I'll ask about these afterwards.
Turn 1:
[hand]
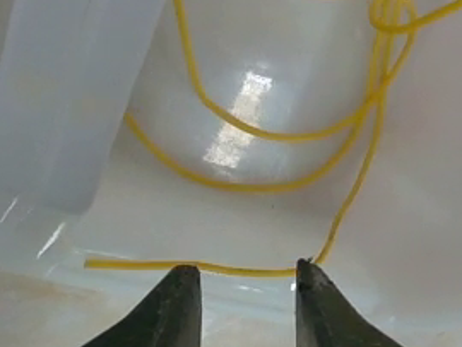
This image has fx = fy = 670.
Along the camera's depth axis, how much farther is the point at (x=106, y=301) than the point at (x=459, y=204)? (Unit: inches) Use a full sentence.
From the camera, the point at (x=106, y=301) is more distant than the point at (x=459, y=204) by 1.4 inches.
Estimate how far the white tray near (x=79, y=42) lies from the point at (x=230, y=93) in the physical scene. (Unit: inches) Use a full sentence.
From the point at (x=230, y=93) to the white tray near (x=79, y=42) it is 3.8 inches.
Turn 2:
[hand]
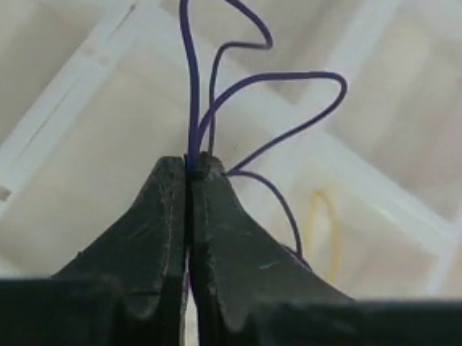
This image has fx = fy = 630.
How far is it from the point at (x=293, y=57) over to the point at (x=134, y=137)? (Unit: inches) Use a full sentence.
The straight-line distance between the point at (x=293, y=57) and the point at (x=134, y=137) is 5.1 inches.
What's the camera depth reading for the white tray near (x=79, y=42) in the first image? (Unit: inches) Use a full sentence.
Measured from the camera, the white tray near (x=79, y=42) in the first image is 4.2 inches away.
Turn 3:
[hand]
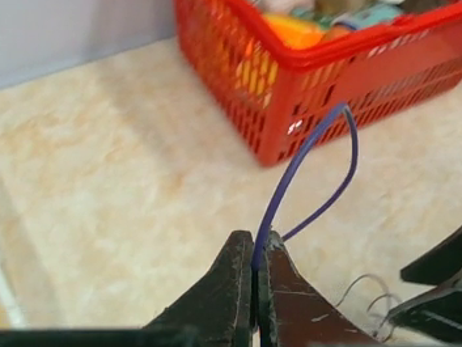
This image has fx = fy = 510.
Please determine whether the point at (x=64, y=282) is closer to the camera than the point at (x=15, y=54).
Yes
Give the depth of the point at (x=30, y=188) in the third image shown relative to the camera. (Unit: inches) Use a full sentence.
The depth of the point at (x=30, y=188) in the third image shown is 25.2 inches.
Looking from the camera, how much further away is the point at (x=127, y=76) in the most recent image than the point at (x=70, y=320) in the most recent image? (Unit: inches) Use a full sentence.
The depth offset of the point at (x=127, y=76) in the most recent image relative to the point at (x=70, y=320) in the most recent image is 8.2 inches.
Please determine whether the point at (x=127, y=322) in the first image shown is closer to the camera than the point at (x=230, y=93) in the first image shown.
Yes
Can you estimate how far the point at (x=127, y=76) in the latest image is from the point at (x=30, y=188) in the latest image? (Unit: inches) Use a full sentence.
The vector from the point at (x=30, y=188) in the latest image to the point at (x=127, y=76) in the latest image has a length of 8.9 inches.
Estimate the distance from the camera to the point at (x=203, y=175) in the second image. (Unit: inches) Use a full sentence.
The point at (x=203, y=175) in the second image sits 5.0 inches from the camera.
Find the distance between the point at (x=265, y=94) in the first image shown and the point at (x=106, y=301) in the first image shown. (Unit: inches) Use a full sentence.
A straight line from the point at (x=265, y=94) in the first image shown to the point at (x=106, y=301) in the first image shown would be 3.3 inches long.
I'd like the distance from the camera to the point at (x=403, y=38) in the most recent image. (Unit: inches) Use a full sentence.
The point at (x=403, y=38) in the most recent image appears at a camera distance of 22.4 inches.
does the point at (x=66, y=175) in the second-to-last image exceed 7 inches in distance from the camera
Yes
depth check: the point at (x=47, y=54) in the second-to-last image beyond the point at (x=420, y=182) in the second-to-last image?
No
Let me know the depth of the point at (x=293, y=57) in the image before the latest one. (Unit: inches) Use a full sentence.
The point at (x=293, y=57) in the image before the latest one lies at roughly 17.9 inches from the camera.
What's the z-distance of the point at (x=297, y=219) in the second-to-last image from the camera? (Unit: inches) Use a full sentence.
From the lens, the point at (x=297, y=219) in the second-to-last image is about 17.6 inches away.
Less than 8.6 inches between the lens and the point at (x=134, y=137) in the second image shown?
No
